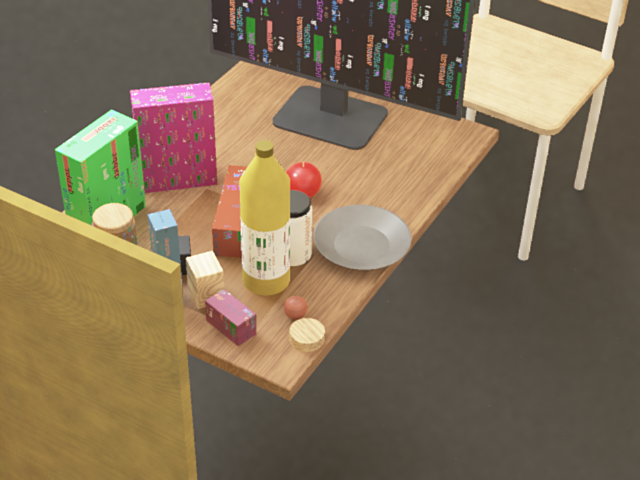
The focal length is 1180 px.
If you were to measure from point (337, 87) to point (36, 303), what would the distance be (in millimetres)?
1049

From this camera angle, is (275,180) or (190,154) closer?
(275,180)

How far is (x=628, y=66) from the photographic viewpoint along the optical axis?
4061 millimetres

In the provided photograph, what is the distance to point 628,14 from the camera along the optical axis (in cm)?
432.0

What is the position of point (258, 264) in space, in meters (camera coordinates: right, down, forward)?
(-0.111, 0.044, 2.124)

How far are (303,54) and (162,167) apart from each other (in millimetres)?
406

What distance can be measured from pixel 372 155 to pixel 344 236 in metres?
0.273

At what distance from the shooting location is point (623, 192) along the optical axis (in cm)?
354.4

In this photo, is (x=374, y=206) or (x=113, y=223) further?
(x=374, y=206)

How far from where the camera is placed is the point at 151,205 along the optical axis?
2.359m

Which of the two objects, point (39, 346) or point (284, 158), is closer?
point (39, 346)

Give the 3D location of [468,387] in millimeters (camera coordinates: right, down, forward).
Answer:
(371, 368, 2952)

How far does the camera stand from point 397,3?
2.333m

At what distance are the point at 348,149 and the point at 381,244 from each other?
1.023 feet

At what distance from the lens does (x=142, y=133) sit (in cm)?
228.9

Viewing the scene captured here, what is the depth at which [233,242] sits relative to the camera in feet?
7.294

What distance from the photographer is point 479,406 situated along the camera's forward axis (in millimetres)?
2906

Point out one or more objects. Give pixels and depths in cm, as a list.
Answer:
- plate [362, 237]: 229.3 cm
- monitor [351, 57]: 246.1 cm
